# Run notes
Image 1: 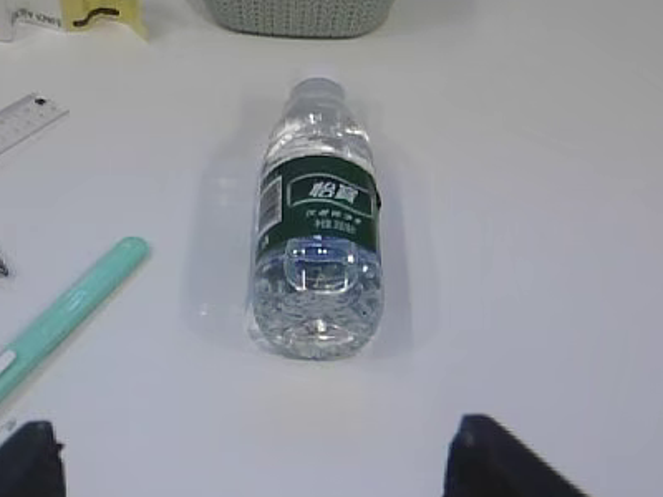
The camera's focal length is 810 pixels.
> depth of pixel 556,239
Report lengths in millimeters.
Looks like 456 mm.
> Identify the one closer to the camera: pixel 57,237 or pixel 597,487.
It's pixel 597,487.
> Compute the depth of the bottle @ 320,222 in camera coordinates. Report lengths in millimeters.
I'd estimate 368 mm.
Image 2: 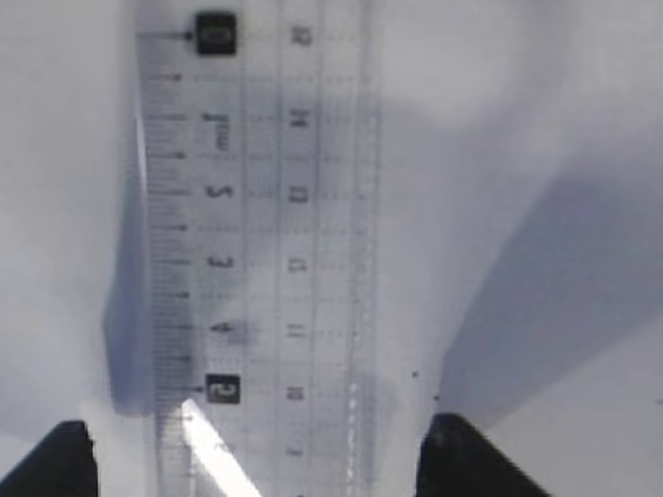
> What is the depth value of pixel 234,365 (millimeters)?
Close to 123 mm.
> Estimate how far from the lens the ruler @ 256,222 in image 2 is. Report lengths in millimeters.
Its depth is about 112 mm.
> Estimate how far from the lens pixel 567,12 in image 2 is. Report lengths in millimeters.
101 mm, roughly.
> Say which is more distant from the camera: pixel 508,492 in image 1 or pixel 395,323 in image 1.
It's pixel 395,323 in image 1.
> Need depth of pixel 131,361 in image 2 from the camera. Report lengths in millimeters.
Close to 124 mm.
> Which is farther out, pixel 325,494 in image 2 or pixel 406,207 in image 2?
Pixel 325,494 in image 2 is farther.
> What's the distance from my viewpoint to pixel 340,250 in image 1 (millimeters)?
Somewhere near 362 mm.
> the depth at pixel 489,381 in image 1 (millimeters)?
Close to 392 mm.
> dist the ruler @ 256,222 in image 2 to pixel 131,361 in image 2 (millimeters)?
Roughly 32 mm.
